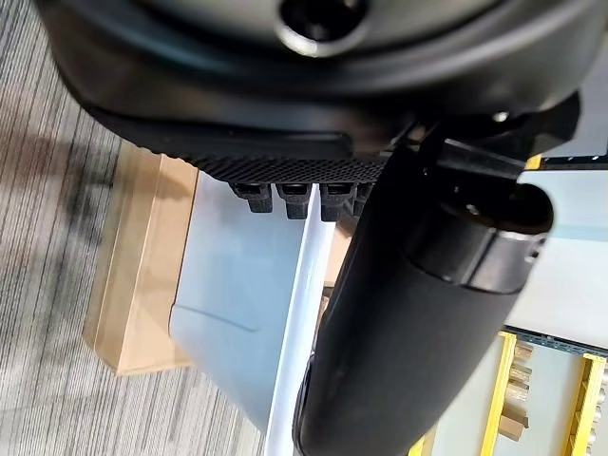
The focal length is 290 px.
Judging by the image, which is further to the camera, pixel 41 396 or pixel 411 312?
pixel 41 396

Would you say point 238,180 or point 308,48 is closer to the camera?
point 308,48

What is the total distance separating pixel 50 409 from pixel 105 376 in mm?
96

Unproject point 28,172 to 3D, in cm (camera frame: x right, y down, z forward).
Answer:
(-46.4, -10.9, 46.2)

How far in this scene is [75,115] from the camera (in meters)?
0.50

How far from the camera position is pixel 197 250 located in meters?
0.44

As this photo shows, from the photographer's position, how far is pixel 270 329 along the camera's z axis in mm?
306

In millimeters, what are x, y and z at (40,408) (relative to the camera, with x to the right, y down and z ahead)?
(-501, 306, 516)

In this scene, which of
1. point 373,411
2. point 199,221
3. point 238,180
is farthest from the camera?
point 199,221

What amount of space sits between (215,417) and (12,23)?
972 mm

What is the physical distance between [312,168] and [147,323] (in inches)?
18.70

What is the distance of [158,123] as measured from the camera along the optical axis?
0.06 metres

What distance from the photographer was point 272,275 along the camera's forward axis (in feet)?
1.03

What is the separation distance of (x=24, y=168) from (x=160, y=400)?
1.864ft

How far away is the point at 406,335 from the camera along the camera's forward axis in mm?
63

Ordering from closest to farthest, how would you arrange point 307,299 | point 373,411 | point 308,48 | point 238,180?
1. point 308,48
2. point 373,411
3. point 238,180
4. point 307,299

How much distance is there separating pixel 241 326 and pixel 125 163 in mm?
375

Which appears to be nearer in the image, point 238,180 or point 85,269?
point 238,180

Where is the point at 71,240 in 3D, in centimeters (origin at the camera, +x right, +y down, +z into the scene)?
(-43.9, 0.2, 52.0)

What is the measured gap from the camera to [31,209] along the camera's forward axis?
0.47m

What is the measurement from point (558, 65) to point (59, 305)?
704 millimetres

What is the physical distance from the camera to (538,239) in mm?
53

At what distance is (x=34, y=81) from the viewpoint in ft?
1.48
